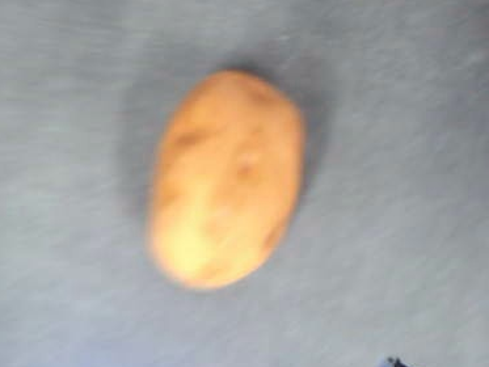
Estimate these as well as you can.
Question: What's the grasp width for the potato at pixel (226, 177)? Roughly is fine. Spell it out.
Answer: seven centimetres

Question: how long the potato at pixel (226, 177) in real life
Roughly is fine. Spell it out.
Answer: ten centimetres

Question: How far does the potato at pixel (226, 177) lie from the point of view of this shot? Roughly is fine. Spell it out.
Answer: twenty-five centimetres

